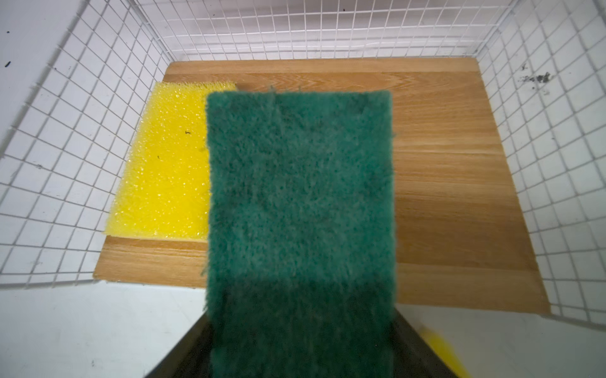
* **the yellow foam sponge at <161, 203> height off gripper centerline, wrist view:** 15 mm up
* **the green sponge at <301, 257> height off gripper centerline, wrist view:** 34 mm up
* **left/right shift for the yellow foam sponge at <161, 203>:** 90 mm left
* **the green sponge at <301, 257> sideways distance from gripper:** 1 mm right
* **forward gap from the jaw tips along the tool axis to the yellow foam sponge at <161, 203>:** 58 mm
* **range to the green sponge at <301, 257>:** 73 mm
